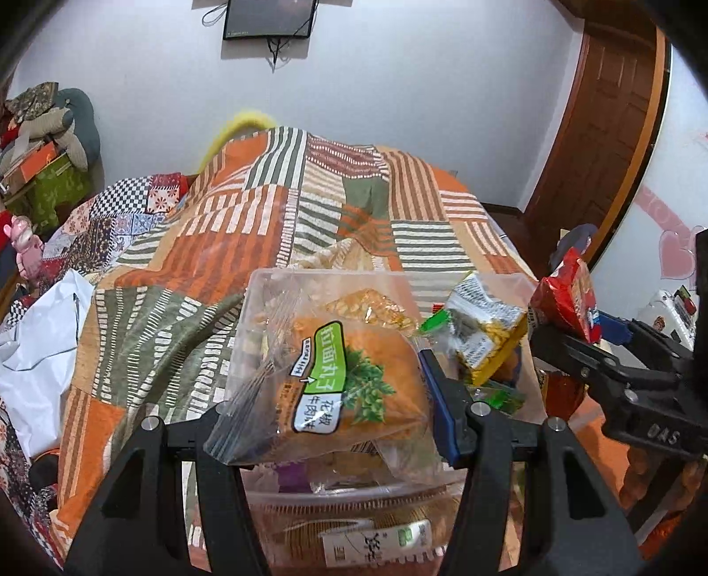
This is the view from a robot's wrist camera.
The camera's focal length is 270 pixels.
<question>Pick the farther one: the spot at column 354, row 380 or the spot at column 279, row 270.</question>
<answer>Probably the spot at column 279, row 270.</answer>
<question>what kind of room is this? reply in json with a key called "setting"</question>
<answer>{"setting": "bedroom"}</answer>
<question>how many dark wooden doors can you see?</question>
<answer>there's one dark wooden door, over on the right.</answer>
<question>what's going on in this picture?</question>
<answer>a black gripper is at a packaged bread roll over a clear plastic bin of snacks, with a patchwork-patterned bed behind it and another robotic arm or gripper near a red packet on the right.</answer>
